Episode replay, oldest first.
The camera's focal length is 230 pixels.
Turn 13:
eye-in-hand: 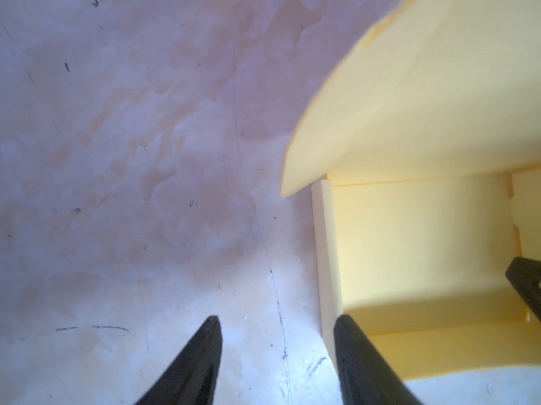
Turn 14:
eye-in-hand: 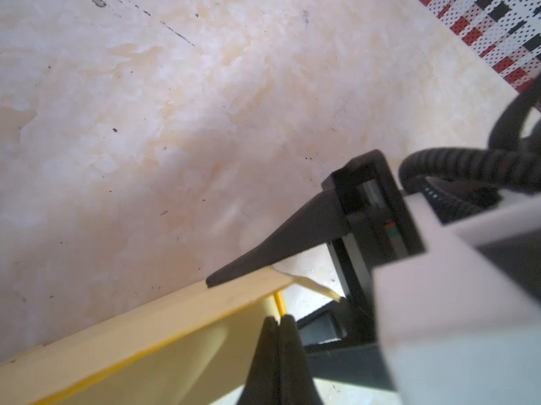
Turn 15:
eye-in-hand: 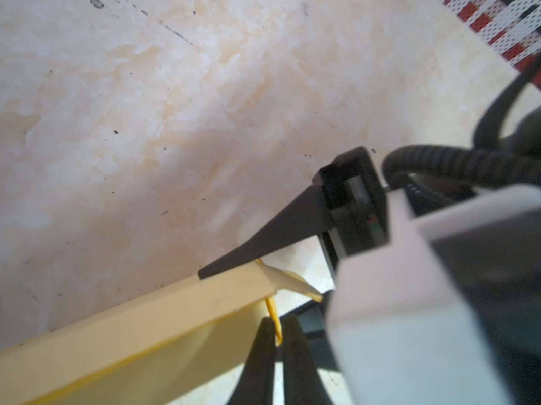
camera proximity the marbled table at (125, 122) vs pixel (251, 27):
The marbled table at (125, 122)
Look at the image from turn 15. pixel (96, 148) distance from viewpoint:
21.0 cm
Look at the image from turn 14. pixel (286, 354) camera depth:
7.2 cm
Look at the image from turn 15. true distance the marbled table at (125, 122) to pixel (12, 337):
17.5 cm
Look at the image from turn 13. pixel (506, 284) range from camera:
15.8 cm
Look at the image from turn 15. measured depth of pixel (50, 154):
20.2 cm
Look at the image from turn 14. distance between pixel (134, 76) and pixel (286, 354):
26.2 cm
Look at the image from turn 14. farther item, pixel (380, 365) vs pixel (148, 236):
Pixel (148, 236)
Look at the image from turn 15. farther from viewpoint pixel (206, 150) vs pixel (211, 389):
Pixel (206, 150)
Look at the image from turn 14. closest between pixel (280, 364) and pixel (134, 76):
Pixel (280, 364)
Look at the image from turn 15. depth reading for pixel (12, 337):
17.3 cm
